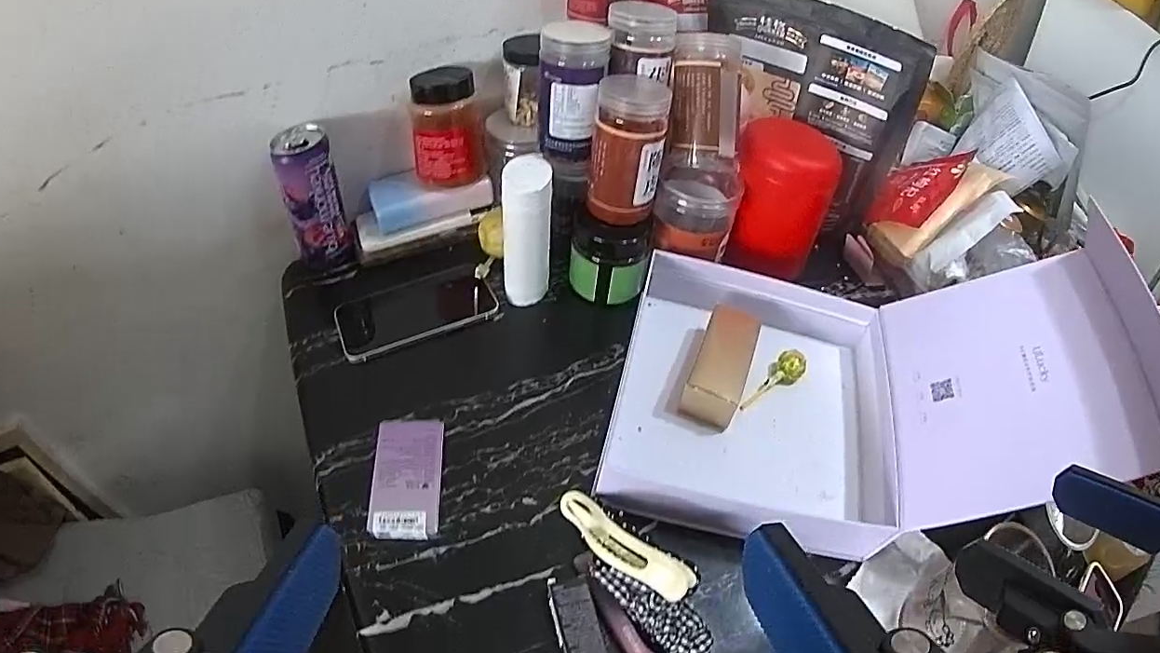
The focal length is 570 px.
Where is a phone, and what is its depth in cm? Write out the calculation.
Pixel: (390, 319)
Edge pixels: (340, 336), (490, 288)
Apparent size = sqrt((490 - 340)^2 + (336 - 288)^2) = 157 px
Actual size: about 14.4 cm
Distance from the camera = focal length * actual size / apparent size = 570 * 14.4 / 157 = 52.3 cm
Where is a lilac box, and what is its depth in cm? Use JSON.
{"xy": [938, 407], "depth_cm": 35.2}
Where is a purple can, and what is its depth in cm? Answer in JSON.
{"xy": [297, 151], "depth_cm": 44.0}
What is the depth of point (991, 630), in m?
0.234
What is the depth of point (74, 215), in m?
0.408
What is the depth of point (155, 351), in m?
0.569
